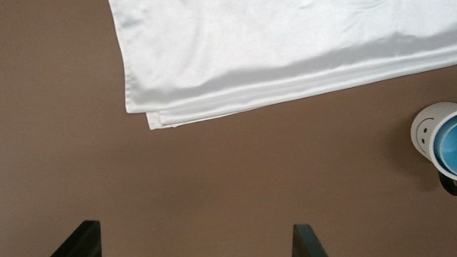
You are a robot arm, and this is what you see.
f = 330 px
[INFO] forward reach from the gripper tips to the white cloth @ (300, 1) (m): 0.346
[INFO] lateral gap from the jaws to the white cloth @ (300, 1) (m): right: 0.133
